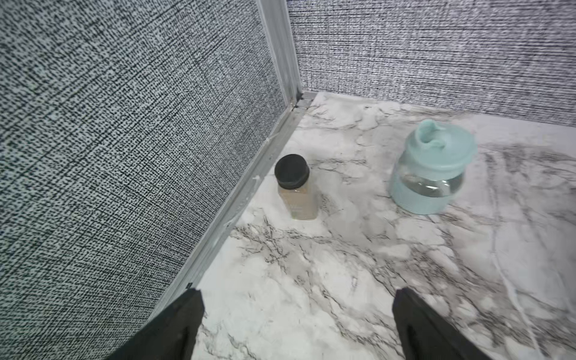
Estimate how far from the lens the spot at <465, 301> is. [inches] ~9.1 in.
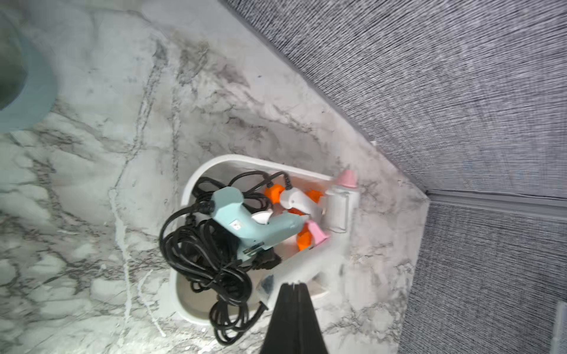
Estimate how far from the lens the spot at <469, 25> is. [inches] ~8.6 in.
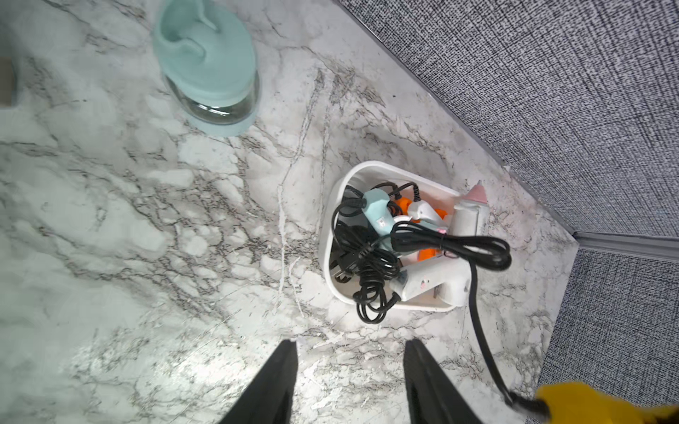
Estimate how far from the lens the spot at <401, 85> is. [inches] ~14.1 in.
